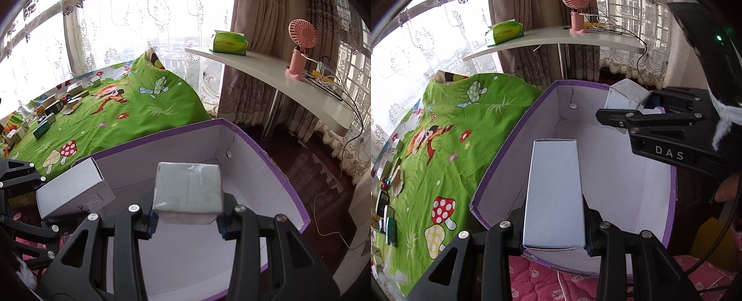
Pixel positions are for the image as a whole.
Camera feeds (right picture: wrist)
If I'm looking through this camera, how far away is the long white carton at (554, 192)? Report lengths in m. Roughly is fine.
0.09 m.
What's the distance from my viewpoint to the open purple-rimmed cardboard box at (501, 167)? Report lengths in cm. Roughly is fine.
20 cm.
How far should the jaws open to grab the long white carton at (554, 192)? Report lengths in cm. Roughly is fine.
3 cm.
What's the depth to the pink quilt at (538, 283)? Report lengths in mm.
143 mm.
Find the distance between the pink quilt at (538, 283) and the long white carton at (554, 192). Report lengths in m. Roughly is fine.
0.16 m.
